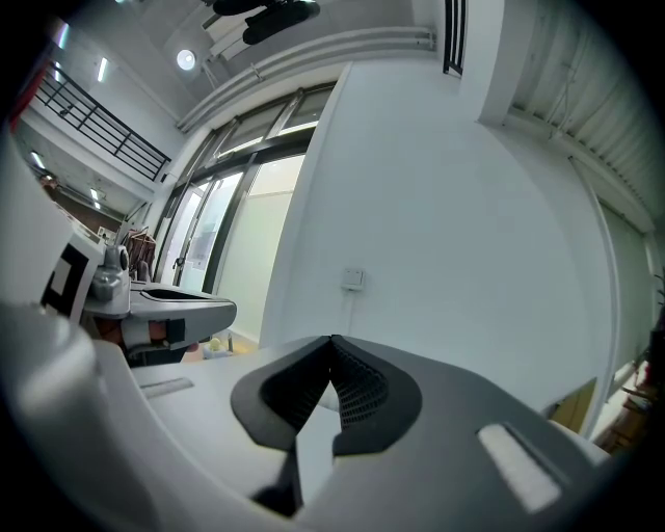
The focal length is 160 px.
How far off is the spot at (425, 242) from whoever took this picture (centimeters)?
=> 54
How far off is the spot at (234, 178) from whoever took this picture (centimeters)?
=> 153
How far off is the spot at (462, 230) from whoever took this picture (centimeters)?
=> 51
How far off is the spot at (390, 239) from whoever took this picture (centimeters)?
=> 58
How far off is the spot at (346, 121) from whoever took this picture (centimeters)?
=> 86
How far off is the spot at (388, 167) from whoever took this picture (centimeters)?
=> 67
Tell me the distance between the camera and the spot at (410, 322). Give it in centimeters.
=> 49
distance the spot at (410, 322) and the spot at (390, 239)
Give it in centimeters.
=> 31
